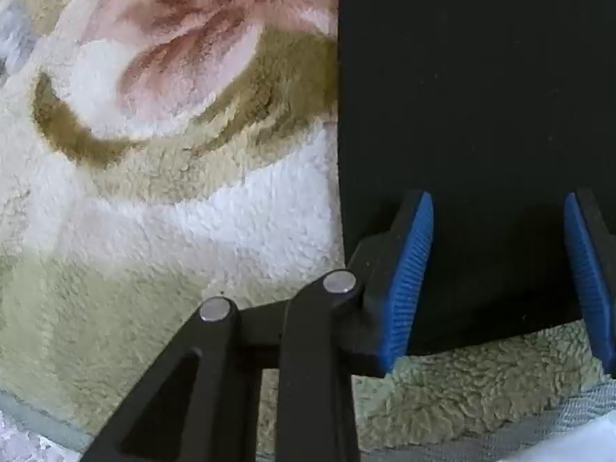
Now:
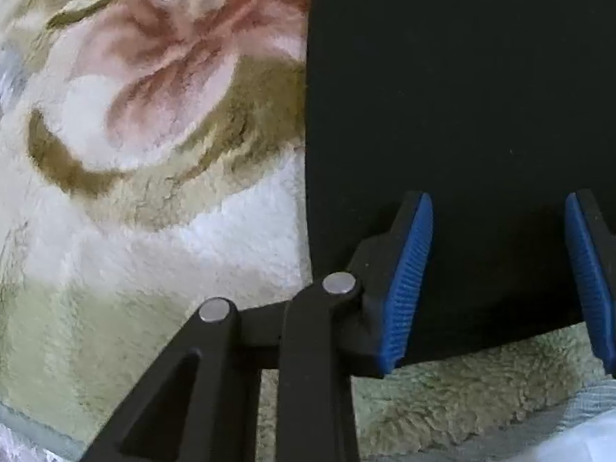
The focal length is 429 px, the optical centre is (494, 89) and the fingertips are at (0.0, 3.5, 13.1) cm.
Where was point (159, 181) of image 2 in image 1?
[175, 152]
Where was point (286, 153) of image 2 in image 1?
[315, 128]
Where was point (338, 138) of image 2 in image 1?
[367, 116]
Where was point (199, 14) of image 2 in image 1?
out of view
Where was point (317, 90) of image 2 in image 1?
[348, 66]
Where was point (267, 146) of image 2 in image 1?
[295, 120]
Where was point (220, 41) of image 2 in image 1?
[243, 11]
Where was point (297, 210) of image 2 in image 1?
[328, 188]
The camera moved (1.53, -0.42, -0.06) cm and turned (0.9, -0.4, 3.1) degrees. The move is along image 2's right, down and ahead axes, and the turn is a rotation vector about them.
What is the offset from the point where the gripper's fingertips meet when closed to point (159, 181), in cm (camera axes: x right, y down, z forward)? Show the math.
Match in image 1: (175, 152)
Lens distortion: too large to triangulate
Depth by eye: about 13.0 cm
Right of the camera: about -13.4 cm
Down from the camera: about 3.7 cm
From the fingertips = (right, down, depth) - fingertips = (-13.4, 3.7, 13.0) - (0.0, 3.5, 13.1) = (-13.4, 0.2, -0.1) cm
Between the fingers? no
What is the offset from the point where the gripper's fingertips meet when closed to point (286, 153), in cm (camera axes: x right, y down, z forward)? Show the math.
Match in image 1: (315, 128)
Lens distortion: too large to triangulate
Depth by eye: about 14.7 cm
Right of the camera: about -7.9 cm
Down from the camera: about 2.4 cm
From the fingertips = (right, down, depth) - fingertips = (-7.9, 2.4, 14.7) - (0.0, 3.5, 13.1) = (-7.9, -1.1, 1.6) cm
Between the fingers? no
